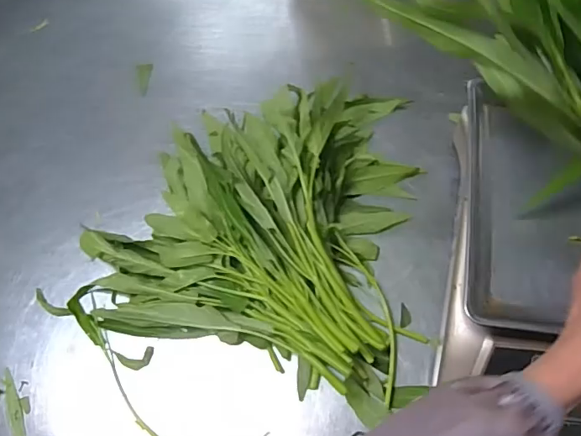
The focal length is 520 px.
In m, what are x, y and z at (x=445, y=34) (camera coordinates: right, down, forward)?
(0.113, -0.143, 0.360)

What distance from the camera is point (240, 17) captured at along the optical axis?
0.730m

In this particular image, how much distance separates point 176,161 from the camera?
1.925 feet

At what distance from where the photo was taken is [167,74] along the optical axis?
2.262ft

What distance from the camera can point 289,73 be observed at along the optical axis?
66.9 centimetres

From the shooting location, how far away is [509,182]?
435 mm

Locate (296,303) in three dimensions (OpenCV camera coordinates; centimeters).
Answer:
(0.5, 8.3, 49.7)

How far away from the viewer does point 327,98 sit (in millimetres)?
573

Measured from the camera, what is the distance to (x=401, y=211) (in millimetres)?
550

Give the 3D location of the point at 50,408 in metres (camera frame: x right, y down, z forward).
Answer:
(-0.276, 0.203, 0.510)

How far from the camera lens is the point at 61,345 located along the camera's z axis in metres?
0.542

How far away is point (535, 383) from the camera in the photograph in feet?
0.781
